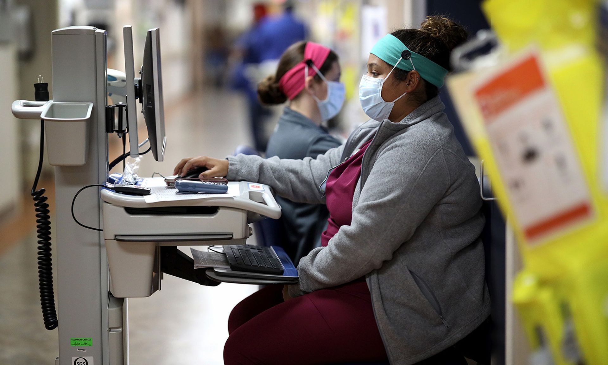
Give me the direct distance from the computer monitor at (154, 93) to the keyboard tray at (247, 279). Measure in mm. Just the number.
493
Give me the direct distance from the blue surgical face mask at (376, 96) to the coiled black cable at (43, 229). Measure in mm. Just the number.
899
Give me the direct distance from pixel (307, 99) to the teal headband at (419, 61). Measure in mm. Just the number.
795
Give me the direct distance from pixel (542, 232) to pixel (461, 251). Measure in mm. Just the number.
679
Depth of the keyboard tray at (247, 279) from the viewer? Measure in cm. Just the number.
220.8
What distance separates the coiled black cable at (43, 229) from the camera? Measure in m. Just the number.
2.390
